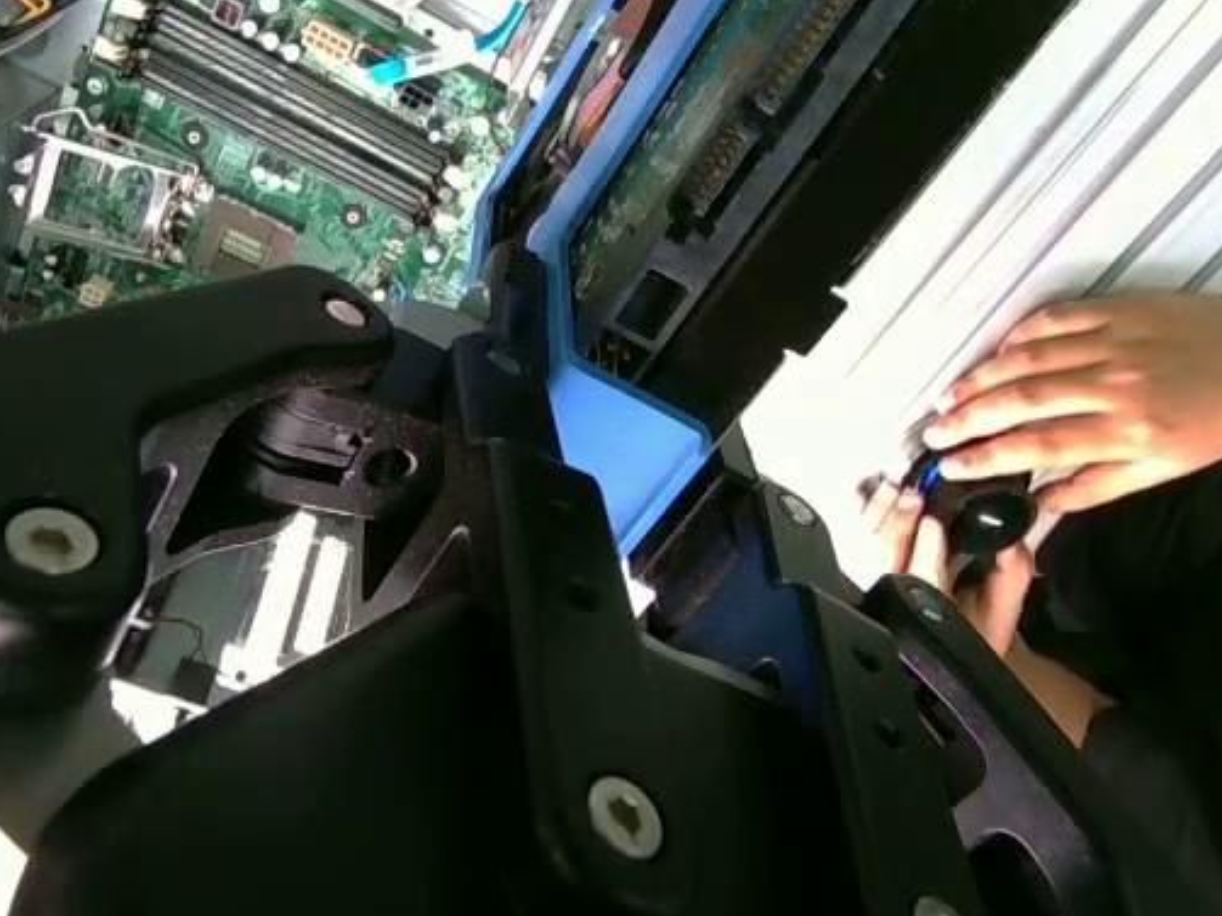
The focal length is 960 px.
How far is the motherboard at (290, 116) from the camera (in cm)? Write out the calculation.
True size ≈ 19.3 cm
Edges: (30, 127), (503, 108)
Size in pixels = √((503 − 30)² + (127 − 108)²) = 473 px
Distance from the camera = focal length × true size ÷ size in pixels = 960 × 19.3 ÷ 473 = 39.2 cm
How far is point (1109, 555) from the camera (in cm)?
77.0
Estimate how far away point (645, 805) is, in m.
0.068
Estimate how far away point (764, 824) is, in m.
0.078
